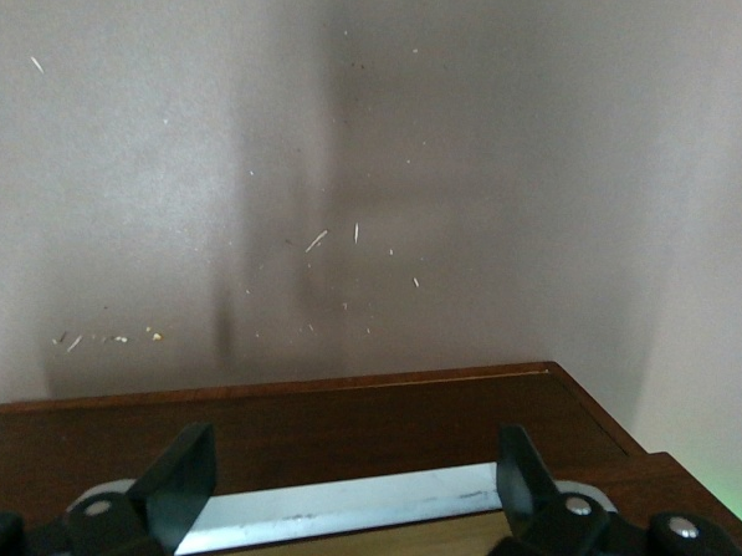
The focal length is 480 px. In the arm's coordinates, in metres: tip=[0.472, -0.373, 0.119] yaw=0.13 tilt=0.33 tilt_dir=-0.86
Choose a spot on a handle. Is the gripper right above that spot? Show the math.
Handle: pixel (346, 506)
Going straight down, the gripper lands at: (327, 293)
Offset right in the picture: about -0.005 m (as if seen from straight overhead; perspective puts the point's pixel right of the landing spot)
Offset up in the picture: about -0.029 m
Picture right, in the arm's axes = (cos(yaw), sin(yaw)) = (cos(0.13), sin(0.13)) = (0.992, 0.130)
Picture up, in the arm's axes = (-sin(yaw), cos(yaw)) = (-0.130, 0.992)
Move = offset right * picture right + offset up * picture up = -0.005 * (0.992, 0.130) + (-0.029) * (-0.130, 0.992) = (-0.001, -0.029) m
Goal = tip + move = (0.472, -0.373) + (-0.001, -0.029) = (0.471, -0.402) m
Length of the move = sqrt((-0.001)^2 + (-0.029)^2) = 0.029 m
Lined up (within 0.02 m)? 0.029 >= 0.02, so no
